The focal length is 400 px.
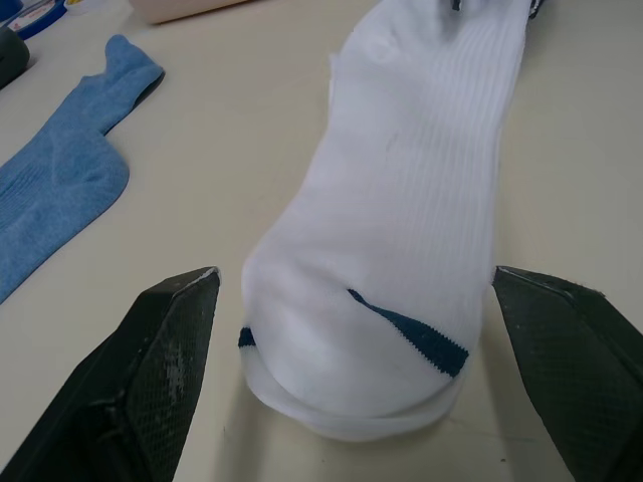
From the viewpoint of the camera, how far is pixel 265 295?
0.12m

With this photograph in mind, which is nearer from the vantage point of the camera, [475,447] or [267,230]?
[475,447]

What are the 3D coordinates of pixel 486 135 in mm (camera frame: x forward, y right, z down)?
(159, 66, -42)

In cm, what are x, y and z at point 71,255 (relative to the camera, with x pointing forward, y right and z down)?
(21.2, -13.5, 0.8)

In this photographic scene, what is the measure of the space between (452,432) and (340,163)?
115mm

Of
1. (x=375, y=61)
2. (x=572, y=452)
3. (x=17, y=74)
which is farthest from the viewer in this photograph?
(x=17, y=74)

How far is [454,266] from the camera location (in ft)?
0.41

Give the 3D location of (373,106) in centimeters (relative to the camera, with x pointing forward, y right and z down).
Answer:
(19.1, 2.5, -6.4)

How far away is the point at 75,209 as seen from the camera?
22.4 centimetres

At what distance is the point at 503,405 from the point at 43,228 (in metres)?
0.24

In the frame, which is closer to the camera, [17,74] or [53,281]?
[53,281]

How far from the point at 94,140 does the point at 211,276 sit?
211 millimetres

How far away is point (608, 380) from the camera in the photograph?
0.201 feet

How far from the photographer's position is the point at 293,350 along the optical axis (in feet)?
0.35

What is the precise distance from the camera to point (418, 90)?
18.6cm

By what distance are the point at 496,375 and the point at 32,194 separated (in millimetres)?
274

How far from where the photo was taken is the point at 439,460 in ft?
0.33

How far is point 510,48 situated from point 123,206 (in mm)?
217

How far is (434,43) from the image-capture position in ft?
0.66

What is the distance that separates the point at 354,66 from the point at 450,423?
183 mm

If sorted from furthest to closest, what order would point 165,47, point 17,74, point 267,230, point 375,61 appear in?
1. point 17,74
2. point 165,47
3. point 375,61
4. point 267,230

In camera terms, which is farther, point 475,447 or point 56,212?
point 56,212

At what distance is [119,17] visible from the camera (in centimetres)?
46.3
